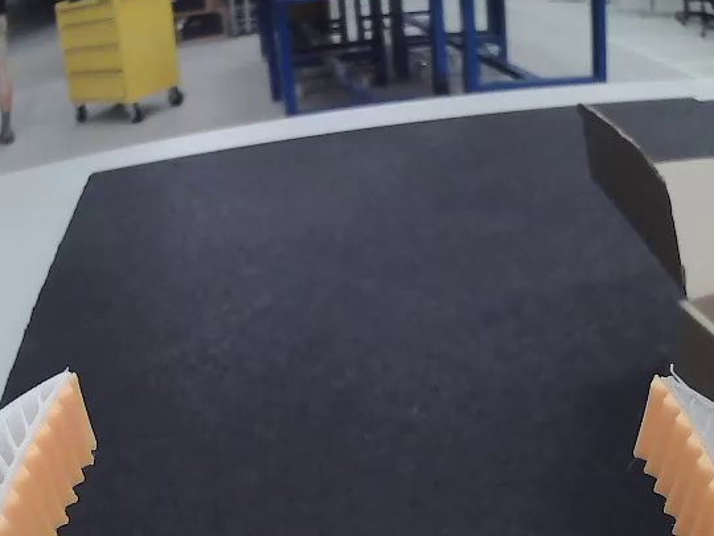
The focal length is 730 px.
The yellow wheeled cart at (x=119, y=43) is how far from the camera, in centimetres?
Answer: The depth is 439.9 centimetres.
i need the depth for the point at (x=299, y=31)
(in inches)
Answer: It's roughly 196.9 inches from the lens.
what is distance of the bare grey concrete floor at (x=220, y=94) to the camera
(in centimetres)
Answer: Its depth is about 498.6 centimetres.
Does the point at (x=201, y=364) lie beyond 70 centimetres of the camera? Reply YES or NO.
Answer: NO.
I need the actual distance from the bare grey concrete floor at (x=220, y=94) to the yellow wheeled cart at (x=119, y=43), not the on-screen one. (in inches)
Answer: Around 34.8 inches, point to point.
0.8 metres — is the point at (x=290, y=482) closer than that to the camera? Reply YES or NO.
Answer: YES.
